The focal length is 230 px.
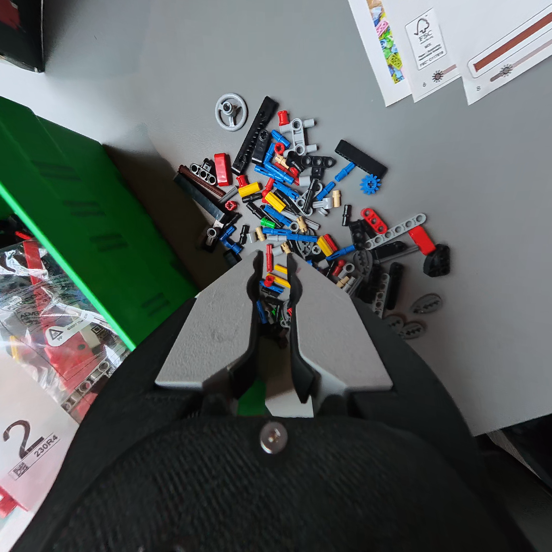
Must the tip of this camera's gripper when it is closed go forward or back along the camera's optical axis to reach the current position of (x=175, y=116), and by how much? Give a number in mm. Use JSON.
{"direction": "forward", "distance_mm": 24}

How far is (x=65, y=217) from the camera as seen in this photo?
120 millimetres

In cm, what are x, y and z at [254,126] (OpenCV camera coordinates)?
(-1.5, -10.6, 16.4)

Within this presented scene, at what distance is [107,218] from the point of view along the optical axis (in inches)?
5.87

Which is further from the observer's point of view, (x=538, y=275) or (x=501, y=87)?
(x=538, y=275)

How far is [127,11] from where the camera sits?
16.0cm

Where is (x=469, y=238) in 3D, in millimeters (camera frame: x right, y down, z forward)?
(146, -28, 175)

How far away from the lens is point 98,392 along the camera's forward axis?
0.559 ft

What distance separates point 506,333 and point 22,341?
363mm

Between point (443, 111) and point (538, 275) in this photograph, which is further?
point (538, 275)

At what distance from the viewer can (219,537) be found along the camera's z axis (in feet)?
0.12

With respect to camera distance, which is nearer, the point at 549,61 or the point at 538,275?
the point at 549,61

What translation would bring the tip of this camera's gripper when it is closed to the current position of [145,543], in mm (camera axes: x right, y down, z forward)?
(-21, 58, -115)

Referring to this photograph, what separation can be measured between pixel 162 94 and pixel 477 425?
1.297 ft

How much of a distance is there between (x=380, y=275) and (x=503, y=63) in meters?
0.15

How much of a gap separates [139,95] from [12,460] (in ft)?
0.82

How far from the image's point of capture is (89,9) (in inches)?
6.38

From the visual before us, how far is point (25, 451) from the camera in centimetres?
13.7

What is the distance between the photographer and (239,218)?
0.19m

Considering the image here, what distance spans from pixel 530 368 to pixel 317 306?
9.40 inches

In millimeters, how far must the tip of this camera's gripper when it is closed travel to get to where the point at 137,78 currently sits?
167

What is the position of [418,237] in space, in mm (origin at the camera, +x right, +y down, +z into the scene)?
(107, -29, 173)

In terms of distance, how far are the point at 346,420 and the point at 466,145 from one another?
0.20 metres

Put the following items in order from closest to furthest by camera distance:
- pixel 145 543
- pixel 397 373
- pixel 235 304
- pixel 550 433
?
pixel 145 543
pixel 397 373
pixel 235 304
pixel 550 433

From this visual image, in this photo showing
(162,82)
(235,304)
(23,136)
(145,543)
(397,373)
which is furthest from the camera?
(162,82)

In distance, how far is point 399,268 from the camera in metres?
0.18

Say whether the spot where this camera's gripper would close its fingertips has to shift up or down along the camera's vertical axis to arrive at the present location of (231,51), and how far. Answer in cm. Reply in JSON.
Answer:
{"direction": "up", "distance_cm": 14.0}
